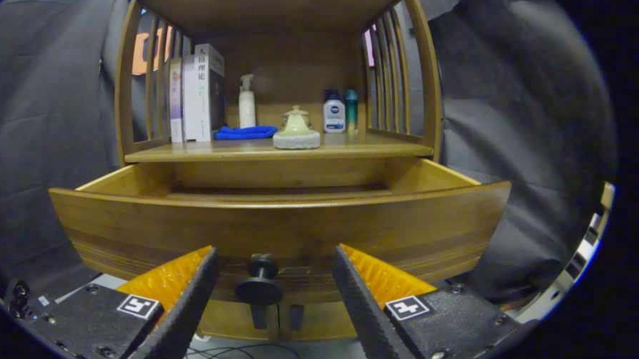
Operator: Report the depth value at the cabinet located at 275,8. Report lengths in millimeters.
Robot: 386 millimeters
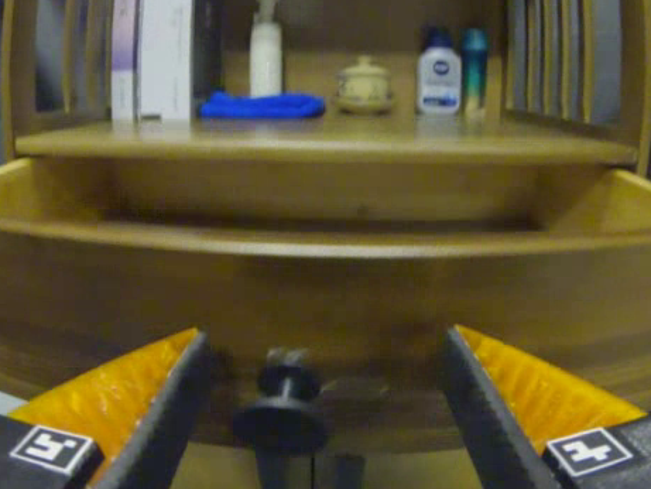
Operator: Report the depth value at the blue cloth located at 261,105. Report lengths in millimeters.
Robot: 505 millimeters
